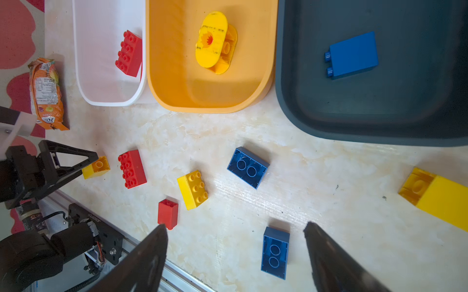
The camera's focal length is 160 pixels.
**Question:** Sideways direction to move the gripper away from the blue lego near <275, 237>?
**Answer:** Left

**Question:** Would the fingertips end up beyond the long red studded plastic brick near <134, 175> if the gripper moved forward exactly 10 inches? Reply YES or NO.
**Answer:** YES

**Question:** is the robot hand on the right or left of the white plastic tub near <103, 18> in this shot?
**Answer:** Right

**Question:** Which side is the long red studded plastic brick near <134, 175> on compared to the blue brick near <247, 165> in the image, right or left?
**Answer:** Left

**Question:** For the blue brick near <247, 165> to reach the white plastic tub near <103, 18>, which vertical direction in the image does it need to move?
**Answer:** Up

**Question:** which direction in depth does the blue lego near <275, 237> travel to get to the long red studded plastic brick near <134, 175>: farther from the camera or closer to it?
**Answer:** Farther

